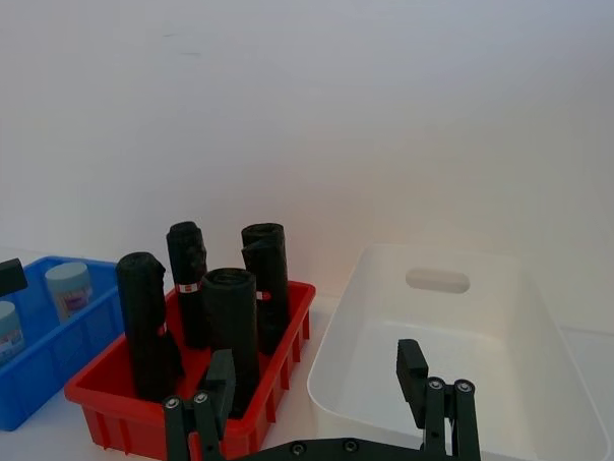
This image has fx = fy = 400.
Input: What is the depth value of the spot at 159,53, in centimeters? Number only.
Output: 55.8
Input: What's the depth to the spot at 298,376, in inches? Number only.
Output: 18.2
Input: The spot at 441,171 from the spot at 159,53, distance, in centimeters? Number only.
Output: 41.9
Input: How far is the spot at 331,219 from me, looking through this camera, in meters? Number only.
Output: 0.575
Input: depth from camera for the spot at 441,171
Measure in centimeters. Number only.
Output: 50.8
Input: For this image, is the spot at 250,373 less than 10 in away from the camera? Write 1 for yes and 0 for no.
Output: 0
